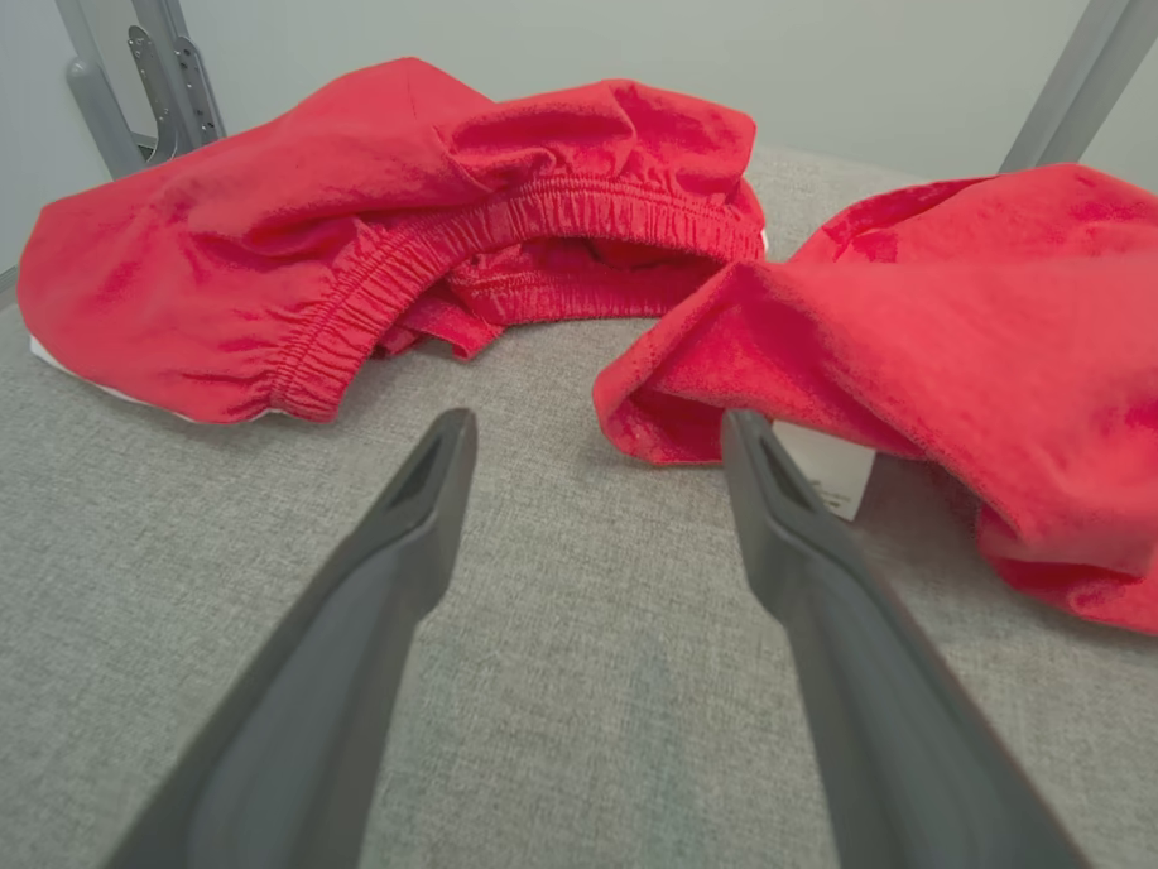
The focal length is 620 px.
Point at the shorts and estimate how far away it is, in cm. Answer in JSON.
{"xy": [379, 214], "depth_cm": 18.5}
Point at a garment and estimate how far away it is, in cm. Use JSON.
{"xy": [972, 377], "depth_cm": 13.6}
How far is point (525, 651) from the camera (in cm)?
14.5
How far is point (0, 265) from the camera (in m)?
0.622
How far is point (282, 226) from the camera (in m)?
0.187
